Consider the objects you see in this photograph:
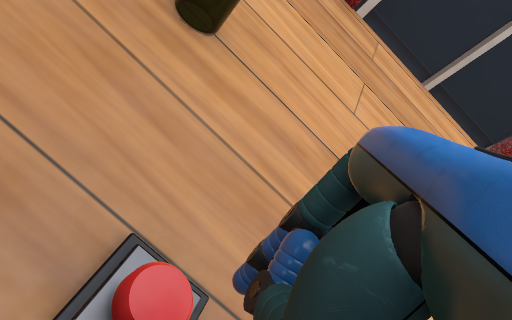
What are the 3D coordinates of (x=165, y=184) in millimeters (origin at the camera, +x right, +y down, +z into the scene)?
(-71, 19, 273)

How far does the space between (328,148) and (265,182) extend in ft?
0.464

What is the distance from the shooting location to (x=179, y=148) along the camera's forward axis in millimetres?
300

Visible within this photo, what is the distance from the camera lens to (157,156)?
0.925ft

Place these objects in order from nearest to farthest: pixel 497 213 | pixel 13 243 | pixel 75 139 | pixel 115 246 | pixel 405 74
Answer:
pixel 497 213 < pixel 13 243 < pixel 115 246 < pixel 75 139 < pixel 405 74

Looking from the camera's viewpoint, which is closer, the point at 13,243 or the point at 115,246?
the point at 13,243

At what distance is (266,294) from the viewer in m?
0.122

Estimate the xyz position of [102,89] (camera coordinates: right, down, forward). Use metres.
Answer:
(-0.124, -0.057, 0.282)

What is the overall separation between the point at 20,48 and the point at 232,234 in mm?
212

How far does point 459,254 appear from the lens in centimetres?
6.2

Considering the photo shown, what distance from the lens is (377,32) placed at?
292.6 cm

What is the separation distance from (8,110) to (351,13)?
78.5cm

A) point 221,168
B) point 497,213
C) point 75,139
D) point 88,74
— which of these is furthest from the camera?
point 221,168

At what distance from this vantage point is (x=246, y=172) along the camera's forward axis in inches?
13.22

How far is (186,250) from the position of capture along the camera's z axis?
25.6 cm

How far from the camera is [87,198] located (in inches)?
9.08

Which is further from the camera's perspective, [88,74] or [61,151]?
[88,74]

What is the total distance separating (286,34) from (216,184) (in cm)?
33.8

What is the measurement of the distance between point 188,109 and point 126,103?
0.196ft

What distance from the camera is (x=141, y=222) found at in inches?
9.66

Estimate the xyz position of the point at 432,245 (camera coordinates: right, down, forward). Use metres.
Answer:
(0.035, 0.017, 0.069)

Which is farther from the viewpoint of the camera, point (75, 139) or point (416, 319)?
point (75, 139)

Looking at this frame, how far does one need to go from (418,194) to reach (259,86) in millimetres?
359
